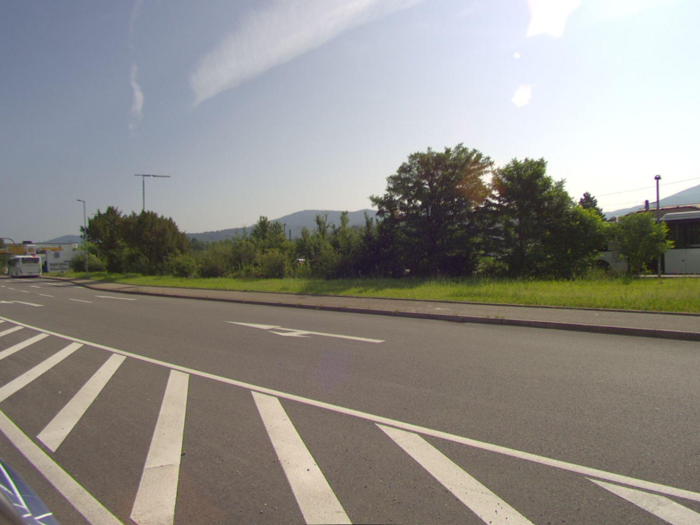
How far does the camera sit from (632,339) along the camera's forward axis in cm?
802

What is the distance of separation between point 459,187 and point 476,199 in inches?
43.4

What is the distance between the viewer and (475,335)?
8.82 meters

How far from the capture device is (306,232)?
32.9 m

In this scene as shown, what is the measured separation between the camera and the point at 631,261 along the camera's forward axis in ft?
64.6

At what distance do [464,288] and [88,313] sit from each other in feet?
43.4

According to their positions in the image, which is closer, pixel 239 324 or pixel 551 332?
pixel 551 332

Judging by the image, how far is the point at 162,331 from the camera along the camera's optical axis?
10216mm

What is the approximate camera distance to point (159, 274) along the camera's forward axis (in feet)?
122

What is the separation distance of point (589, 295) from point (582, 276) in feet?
24.9

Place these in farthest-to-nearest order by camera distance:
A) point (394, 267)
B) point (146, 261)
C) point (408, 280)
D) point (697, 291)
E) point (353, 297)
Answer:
point (146, 261) → point (394, 267) → point (408, 280) → point (353, 297) → point (697, 291)

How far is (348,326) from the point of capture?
10.6 meters

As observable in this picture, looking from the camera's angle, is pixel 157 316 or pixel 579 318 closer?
pixel 579 318

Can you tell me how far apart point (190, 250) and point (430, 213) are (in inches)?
1008

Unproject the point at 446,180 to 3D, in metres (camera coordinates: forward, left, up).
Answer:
(22.01, -4.88, 4.04)

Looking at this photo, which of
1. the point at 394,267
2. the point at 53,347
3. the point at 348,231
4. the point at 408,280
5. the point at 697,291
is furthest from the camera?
the point at 348,231

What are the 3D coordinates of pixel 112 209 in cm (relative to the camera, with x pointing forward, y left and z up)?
(5117, 2768, 597)

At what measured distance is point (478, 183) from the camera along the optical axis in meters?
20.4

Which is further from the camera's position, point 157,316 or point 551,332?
point 157,316

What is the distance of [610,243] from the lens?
68.0 feet

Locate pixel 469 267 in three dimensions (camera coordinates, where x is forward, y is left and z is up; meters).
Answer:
(22.13, -6.09, -0.26)

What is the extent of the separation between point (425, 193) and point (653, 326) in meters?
15.3

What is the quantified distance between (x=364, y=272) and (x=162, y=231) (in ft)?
67.9
